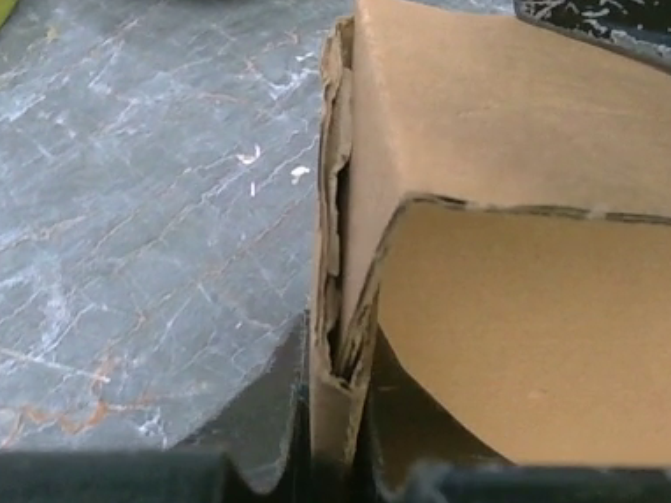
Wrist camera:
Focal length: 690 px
I'm trying to tell which is farther from the camera, the point at (x=536, y=146) or the point at (x=274, y=88). -> The point at (x=274, y=88)
Distance of the point at (x=274, y=88) relative to the point at (x=506, y=371) (cm)? -> Around 20.7 cm
Determine whether the point at (x=506, y=371) is positioned farther from the camera than the point at (x=144, y=329). Write 1 for yes and 0 for no. -> 0
How much distance separates the camera from the point at (x=322, y=428) (cm)? -> Around 8.6 cm
